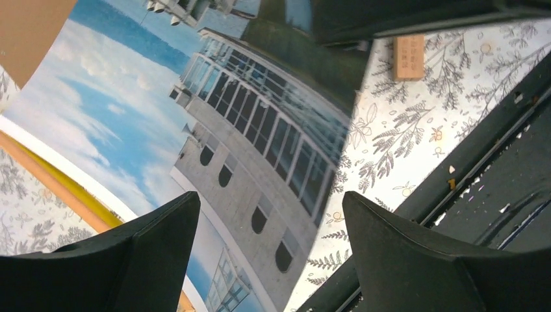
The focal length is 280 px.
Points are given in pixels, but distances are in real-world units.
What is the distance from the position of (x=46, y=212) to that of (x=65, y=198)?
0.162ft

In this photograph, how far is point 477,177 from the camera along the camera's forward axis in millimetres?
272

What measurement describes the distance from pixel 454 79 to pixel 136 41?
339 millimetres

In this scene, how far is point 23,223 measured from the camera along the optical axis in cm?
33.2

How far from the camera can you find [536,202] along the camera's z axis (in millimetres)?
264

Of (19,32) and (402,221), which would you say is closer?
(402,221)

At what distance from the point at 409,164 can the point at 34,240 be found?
17.11 inches

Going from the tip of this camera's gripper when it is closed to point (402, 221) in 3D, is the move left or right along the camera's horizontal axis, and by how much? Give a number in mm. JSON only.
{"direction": "right", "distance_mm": 47}

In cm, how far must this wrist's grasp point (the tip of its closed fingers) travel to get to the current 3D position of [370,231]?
5.7

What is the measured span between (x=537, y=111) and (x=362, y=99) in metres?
0.17

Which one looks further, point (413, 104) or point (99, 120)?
point (99, 120)

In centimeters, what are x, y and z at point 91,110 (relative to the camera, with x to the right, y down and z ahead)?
(-21.3, -5.6, 31.8)

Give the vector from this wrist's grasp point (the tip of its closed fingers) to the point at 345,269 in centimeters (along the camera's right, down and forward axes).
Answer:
(7.4, 9.6, 14.1)

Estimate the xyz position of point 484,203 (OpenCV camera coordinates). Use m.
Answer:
(0.203, 0.044, 0.270)

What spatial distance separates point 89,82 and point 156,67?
3.28 inches

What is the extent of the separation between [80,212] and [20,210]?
9.7 cm

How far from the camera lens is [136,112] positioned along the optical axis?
311 millimetres

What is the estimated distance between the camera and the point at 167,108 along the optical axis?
306mm

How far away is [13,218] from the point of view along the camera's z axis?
0.33m

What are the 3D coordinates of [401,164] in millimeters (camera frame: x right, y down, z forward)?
(126, 6, 280)

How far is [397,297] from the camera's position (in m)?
0.09

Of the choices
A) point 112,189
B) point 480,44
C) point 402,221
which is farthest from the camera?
point 112,189

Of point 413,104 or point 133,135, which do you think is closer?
point 413,104

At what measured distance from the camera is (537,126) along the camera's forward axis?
0.26m

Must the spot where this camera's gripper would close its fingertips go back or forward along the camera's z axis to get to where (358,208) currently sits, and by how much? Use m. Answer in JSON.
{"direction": "back", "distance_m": 0.025}

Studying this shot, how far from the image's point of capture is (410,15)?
8.3 cm

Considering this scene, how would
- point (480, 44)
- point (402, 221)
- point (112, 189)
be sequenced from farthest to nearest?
point (112, 189) > point (480, 44) > point (402, 221)
